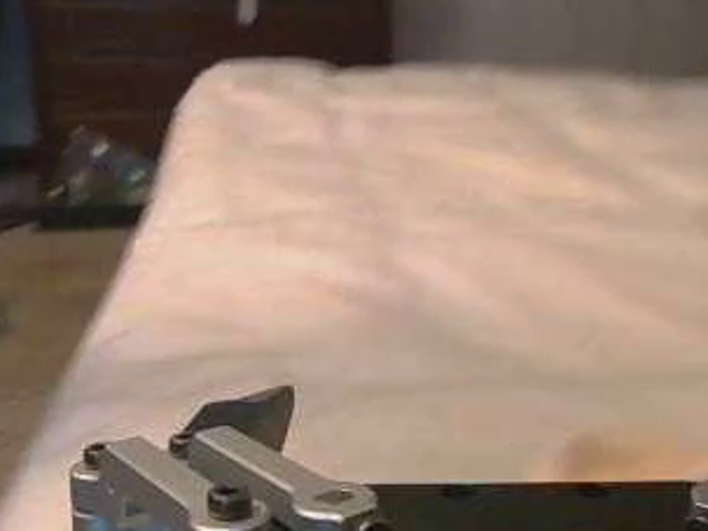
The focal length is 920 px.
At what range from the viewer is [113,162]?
3.05 meters

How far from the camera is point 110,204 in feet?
9.51

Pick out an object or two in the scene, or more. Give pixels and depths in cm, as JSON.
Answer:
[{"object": "bed", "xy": [643, 204], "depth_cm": 82.4}]

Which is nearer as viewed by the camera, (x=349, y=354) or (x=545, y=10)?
(x=349, y=354)

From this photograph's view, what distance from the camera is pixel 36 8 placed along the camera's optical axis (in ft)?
9.58

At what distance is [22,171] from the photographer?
3.32m

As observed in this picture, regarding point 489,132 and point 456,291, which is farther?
point 489,132

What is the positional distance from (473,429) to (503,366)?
0.286 feet

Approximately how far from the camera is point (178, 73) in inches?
119.37

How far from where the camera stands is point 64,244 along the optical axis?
2.72 m

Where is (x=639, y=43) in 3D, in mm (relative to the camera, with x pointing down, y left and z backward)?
(-921, -1185, -3668)

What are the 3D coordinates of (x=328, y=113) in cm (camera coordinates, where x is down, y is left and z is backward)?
(-21.3, 3.3, -128.8)

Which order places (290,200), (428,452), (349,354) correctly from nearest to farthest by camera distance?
1. (428,452)
2. (349,354)
3. (290,200)

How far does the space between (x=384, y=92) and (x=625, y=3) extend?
2.50 meters

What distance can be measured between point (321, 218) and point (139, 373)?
10.32 inches

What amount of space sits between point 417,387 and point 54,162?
277.1 cm

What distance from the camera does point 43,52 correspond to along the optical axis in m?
2.97

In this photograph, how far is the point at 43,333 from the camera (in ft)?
7.10
